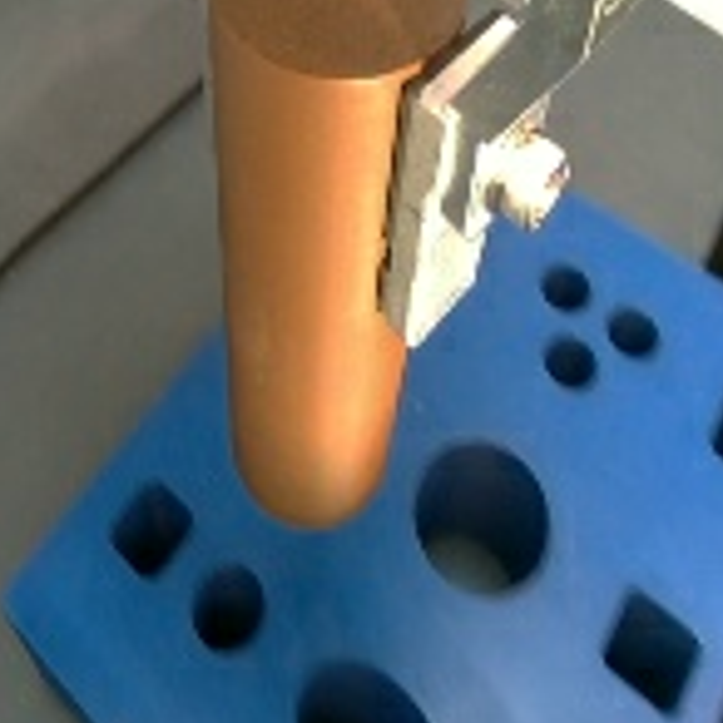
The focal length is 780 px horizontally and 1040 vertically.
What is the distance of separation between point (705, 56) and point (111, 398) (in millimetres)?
352

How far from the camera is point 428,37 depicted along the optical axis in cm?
11.4

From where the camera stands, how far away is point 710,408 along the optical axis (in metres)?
0.28

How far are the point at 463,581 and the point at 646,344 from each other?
3.73 inches

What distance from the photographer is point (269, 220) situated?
0.13 metres

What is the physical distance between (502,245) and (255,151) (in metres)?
0.20

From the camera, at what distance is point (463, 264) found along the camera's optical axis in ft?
0.44

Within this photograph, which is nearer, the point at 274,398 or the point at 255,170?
the point at 255,170

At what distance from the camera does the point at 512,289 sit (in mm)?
296

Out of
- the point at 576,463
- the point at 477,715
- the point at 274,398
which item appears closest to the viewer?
the point at 274,398

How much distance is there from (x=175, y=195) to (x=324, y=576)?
200mm

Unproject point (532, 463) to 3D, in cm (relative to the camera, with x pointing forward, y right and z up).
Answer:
(26.1, 5.5, -2.5)

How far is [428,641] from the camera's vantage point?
9.12 inches

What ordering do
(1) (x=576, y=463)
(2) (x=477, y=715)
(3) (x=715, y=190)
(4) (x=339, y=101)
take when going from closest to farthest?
(4) (x=339, y=101)
(2) (x=477, y=715)
(1) (x=576, y=463)
(3) (x=715, y=190)

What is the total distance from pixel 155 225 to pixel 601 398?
0.22m

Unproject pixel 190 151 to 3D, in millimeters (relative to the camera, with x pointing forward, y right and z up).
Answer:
(399, -90, 83)

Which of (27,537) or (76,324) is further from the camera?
(76,324)

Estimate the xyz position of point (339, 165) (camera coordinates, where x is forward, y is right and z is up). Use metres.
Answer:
(0.116, -0.004, 0.022)

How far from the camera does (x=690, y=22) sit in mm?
465

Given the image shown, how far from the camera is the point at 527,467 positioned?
26.1 cm

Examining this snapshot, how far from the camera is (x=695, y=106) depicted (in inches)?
16.89

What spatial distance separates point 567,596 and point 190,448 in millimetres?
124

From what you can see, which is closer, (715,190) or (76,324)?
(76,324)
